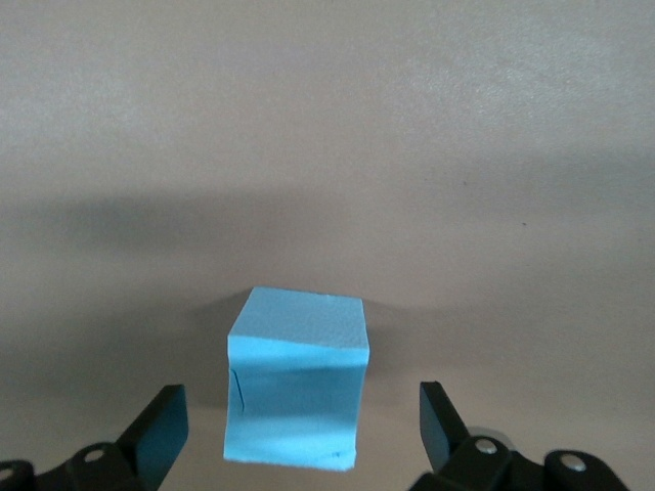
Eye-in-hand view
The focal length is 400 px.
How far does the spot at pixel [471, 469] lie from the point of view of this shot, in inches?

About 3.8 in from the camera.

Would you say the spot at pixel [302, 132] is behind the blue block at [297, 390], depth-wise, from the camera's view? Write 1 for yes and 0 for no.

1

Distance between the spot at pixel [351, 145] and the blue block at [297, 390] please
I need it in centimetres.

I'd say 11.8 cm.

